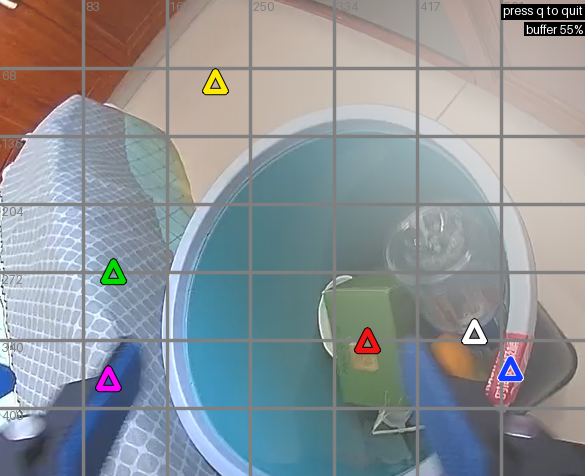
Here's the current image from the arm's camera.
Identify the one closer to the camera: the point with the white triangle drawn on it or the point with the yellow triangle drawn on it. The point with the white triangle drawn on it
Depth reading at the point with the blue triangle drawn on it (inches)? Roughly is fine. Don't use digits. Six inches
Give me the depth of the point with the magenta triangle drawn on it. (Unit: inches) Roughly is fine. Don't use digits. Four inches
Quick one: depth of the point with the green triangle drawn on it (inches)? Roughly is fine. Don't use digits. Twelve inches
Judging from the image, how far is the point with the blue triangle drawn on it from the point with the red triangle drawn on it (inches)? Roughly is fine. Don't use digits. Six inches
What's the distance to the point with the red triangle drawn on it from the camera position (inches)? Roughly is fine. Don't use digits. Twelve inches
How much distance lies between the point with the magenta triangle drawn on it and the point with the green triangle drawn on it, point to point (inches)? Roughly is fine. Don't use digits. Nine inches
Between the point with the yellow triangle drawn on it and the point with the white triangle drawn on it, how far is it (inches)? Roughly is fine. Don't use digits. Forty-one inches
